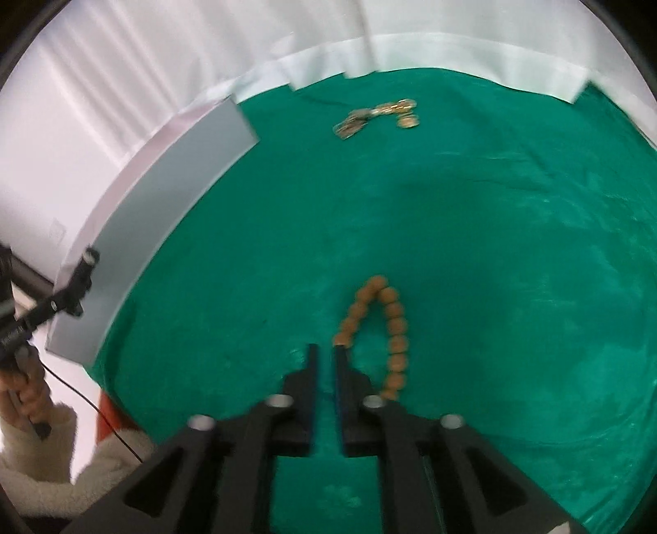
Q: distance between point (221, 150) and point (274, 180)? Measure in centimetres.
They're about 12.8 centimetres apart.
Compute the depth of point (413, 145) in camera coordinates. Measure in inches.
Point (413, 145) sits about 9.3 inches away.
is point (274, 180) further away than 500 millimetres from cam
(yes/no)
no
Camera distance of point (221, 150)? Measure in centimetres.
I'd estimate 32.3 centimetres.
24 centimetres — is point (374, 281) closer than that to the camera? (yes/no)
yes
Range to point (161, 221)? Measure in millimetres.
Maybe 304 millimetres.
